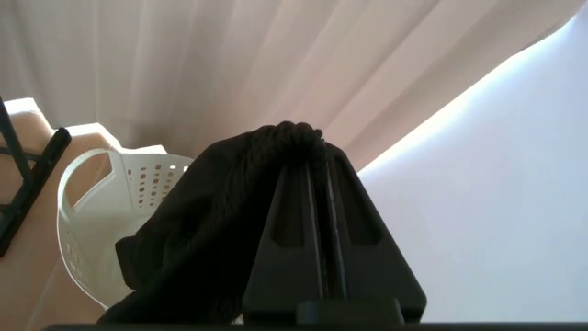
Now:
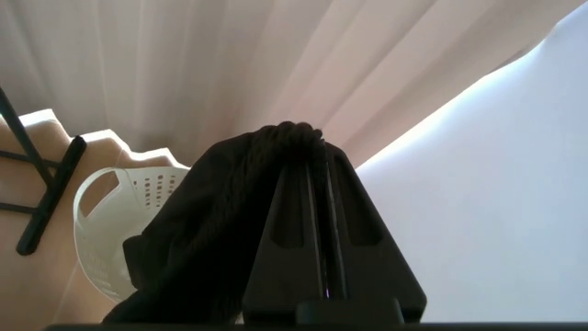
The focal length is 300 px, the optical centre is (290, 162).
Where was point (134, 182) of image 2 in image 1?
[129, 171]
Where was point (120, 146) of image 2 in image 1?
[109, 142]
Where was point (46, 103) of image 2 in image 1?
[27, 93]
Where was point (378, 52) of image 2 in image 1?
[403, 28]
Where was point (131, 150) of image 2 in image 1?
[121, 144]
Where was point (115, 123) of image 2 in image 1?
[105, 117]
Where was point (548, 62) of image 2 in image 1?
out of view
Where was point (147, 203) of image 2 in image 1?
[140, 200]
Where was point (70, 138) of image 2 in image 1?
[52, 130]
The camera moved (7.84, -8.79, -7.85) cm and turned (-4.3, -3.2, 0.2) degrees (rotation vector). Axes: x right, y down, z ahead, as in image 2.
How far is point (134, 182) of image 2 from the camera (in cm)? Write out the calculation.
In image 1: (129, 171)
Lens distortion: small
Corrected for the turn = (129, 171) rotated by (4.3, 3.2, -0.2) degrees = (150, 149)
Shift in y = 149 - 182 = -33 px
Pixels from centre = 149 - 162 = -13 px
Depth = (focal length * move down - pixels from centre * move ahead) / shift = (300 * (-8.79) - (-13) * (-7.85)) / (-33) = (-2637 - 102.05) / (-33) = -2739.05 / (-33) = 83.0 cm
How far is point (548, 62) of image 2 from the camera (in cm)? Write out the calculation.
In image 1: out of view, so can't triangulate
Depth ≈ 59.6 cm
